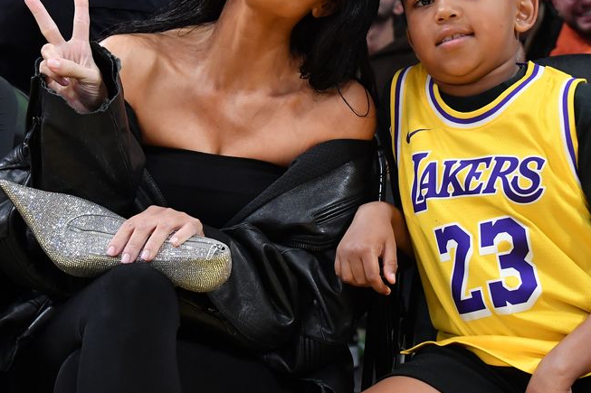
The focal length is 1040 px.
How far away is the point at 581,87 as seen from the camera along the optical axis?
6.25 feet

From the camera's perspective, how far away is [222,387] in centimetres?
176

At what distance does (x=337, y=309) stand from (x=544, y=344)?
373 mm

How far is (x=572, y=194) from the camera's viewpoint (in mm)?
1844

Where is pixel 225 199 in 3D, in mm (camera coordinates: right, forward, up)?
(-132, 1980, -5)

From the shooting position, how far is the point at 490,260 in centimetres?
185

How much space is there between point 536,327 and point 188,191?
690 millimetres

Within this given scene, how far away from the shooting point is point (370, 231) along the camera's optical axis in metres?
1.86

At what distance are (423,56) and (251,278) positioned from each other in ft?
1.85

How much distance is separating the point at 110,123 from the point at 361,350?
1.81 m

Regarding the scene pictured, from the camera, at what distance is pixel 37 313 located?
1.83 meters

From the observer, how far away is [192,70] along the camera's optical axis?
2103mm

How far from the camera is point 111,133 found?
174 centimetres

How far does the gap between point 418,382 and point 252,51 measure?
756mm

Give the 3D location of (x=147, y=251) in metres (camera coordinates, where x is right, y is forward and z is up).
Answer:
(-0.23, 1.63, -0.09)

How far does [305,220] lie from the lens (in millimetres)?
1917

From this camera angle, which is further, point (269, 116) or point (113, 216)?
point (269, 116)

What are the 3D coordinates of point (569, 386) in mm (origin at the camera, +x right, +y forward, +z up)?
(452, 1700, -314)

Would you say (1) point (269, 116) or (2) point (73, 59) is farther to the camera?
(1) point (269, 116)

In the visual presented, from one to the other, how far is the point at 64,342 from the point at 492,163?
0.82 metres

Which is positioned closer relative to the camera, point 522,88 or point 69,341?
point 69,341
